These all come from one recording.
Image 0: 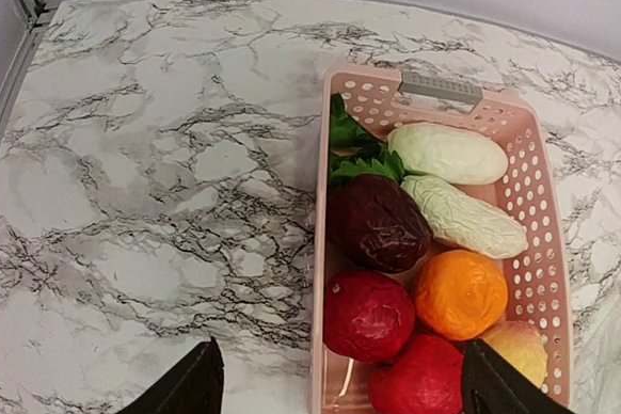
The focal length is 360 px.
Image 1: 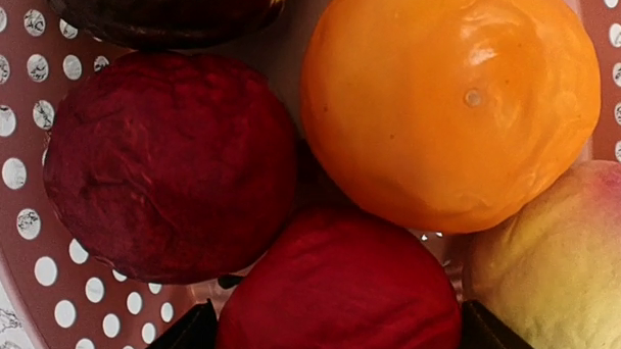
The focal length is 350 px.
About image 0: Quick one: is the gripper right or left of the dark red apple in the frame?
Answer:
left
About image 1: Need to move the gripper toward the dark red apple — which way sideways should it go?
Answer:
left
